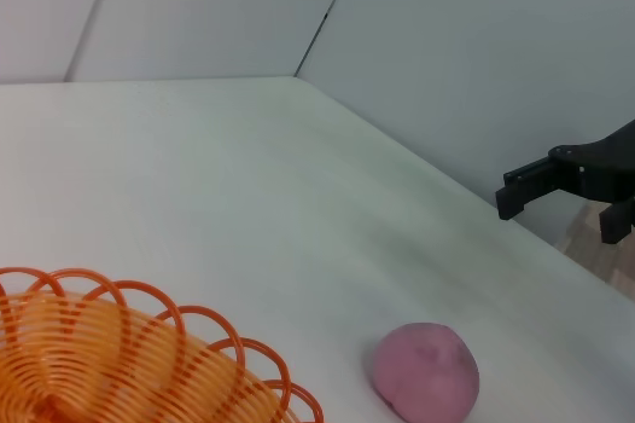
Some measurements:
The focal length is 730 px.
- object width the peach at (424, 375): 6.3 centimetres
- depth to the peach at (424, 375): 41.2 centimetres
